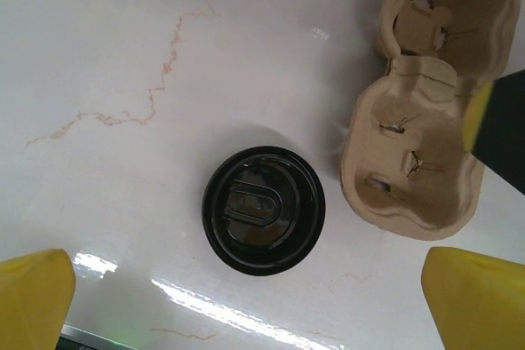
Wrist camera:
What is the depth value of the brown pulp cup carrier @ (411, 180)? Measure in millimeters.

277

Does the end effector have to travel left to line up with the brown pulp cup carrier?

No.

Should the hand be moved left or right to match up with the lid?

right

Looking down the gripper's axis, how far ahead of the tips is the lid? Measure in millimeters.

140

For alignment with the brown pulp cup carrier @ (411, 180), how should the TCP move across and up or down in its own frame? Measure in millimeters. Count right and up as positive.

(133, -80)

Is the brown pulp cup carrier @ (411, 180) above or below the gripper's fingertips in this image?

Above.

